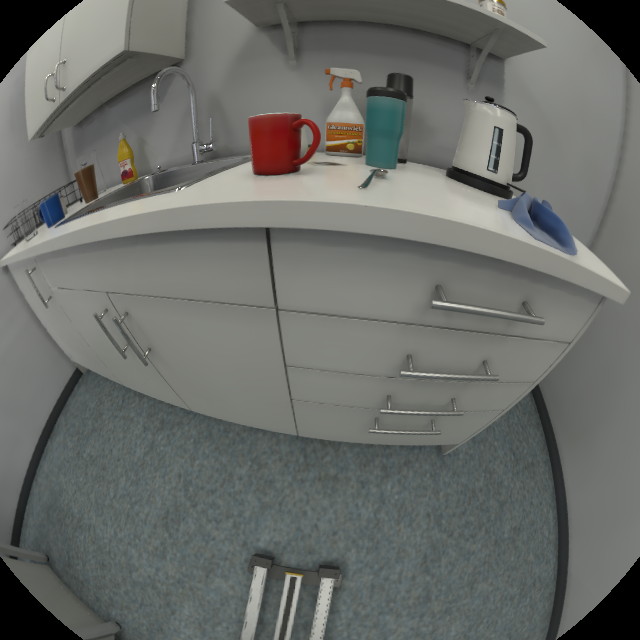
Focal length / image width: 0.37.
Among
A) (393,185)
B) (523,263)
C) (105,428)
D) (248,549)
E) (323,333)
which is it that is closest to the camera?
(523,263)

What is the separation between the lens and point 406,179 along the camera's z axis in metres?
0.33

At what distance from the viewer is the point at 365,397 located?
1.661 feet

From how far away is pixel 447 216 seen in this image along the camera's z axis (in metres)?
0.19

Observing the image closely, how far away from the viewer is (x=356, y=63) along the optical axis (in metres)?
0.41

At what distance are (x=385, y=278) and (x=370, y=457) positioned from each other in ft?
2.68

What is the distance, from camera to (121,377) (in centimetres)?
75.8

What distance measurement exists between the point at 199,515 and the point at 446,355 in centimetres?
99.2

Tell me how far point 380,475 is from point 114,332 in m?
1.03

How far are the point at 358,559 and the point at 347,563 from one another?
0.04 meters

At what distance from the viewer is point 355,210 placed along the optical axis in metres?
0.20

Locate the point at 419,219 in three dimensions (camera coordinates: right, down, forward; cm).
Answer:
(9.2, -9.3, 19.6)

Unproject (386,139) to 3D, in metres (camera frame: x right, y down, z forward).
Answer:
(0.128, -0.347, 0.358)

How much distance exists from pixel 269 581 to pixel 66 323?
3.988 feet

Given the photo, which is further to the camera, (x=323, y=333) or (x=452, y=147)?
(x=452, y=147)

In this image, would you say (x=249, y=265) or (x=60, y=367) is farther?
(x=60, y=367)

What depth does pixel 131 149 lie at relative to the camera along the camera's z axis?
55.8cm

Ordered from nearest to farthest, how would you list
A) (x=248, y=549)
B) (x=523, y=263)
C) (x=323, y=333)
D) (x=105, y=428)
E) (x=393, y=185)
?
(x=523, y=263) < (x=393, y=185) < (x=323, y=333) < (x=248, y=549) < (x=105, y=428)

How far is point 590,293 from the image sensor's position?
22.4 cm

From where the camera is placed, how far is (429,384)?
445 millimetres

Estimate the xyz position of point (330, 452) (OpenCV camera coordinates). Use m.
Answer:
(0.042, 0.526, 0.853)

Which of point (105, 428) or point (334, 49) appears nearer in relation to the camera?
point (334, 49)

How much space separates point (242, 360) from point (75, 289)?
0.55 m
